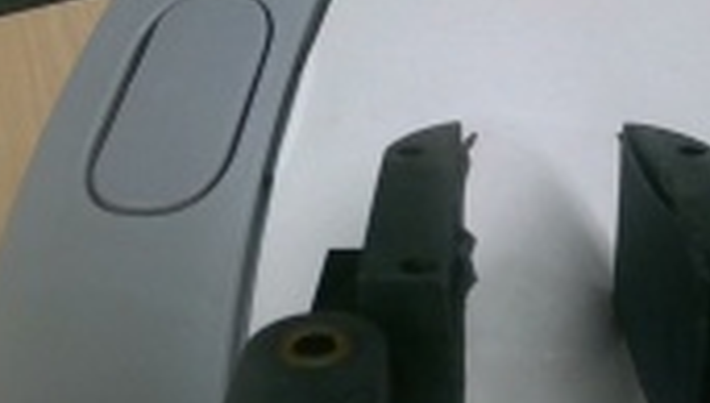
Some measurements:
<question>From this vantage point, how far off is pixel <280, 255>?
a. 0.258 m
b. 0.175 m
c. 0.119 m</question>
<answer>c</answer>
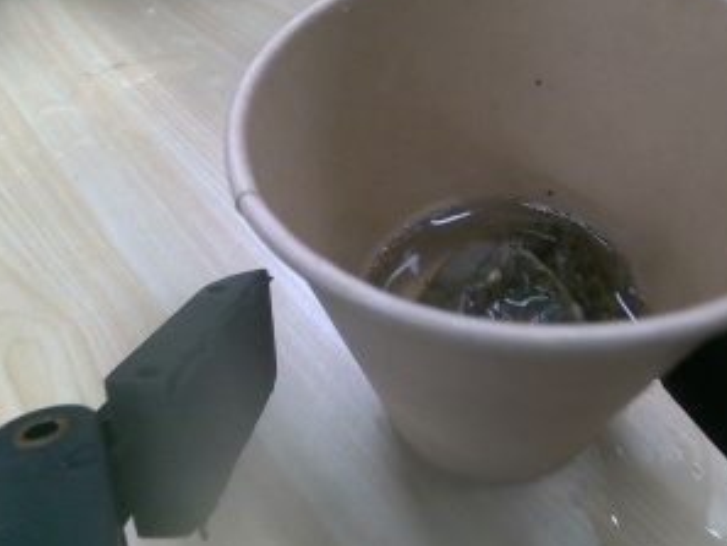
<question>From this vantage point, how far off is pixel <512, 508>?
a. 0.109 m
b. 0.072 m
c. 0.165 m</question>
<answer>a</answer>
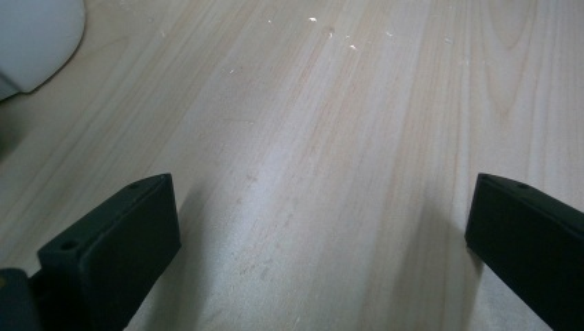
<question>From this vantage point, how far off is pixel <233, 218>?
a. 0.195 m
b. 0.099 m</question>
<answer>b</answer>
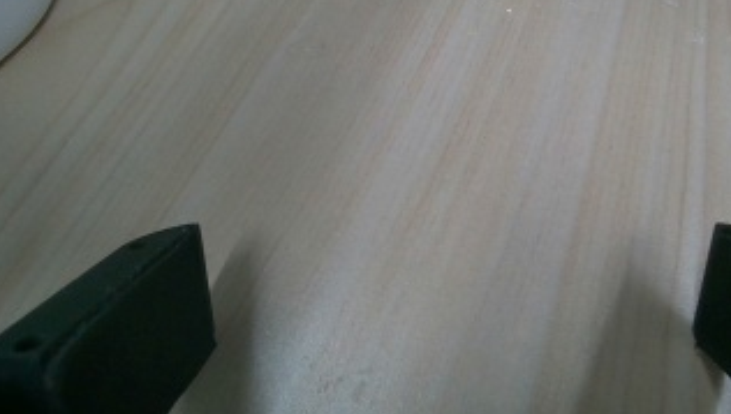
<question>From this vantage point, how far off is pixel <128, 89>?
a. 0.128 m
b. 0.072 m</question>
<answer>a</answer>
